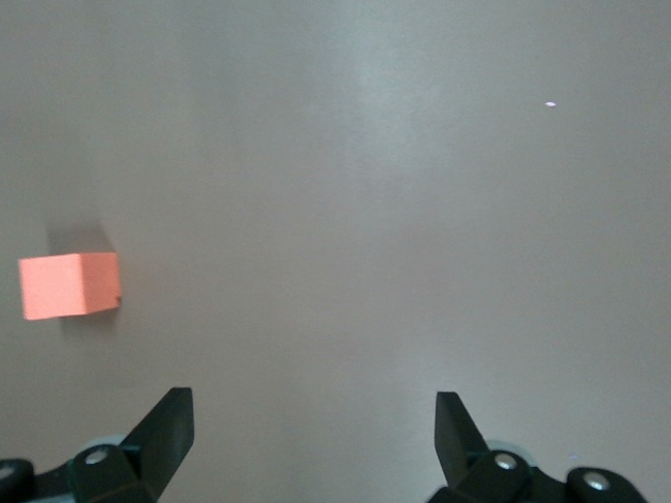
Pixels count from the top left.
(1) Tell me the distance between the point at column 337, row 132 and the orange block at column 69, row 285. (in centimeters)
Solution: About 30.6 cm.
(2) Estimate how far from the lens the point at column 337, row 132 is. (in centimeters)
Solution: 43.2 cm, roughly.
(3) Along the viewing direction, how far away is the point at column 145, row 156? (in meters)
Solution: I'd estimate 0.451 m.
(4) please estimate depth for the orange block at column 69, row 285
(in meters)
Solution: The depth is 0.402 m.
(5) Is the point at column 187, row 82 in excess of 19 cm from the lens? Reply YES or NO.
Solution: YES
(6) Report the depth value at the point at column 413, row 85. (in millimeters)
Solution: The depth is 424 mm.
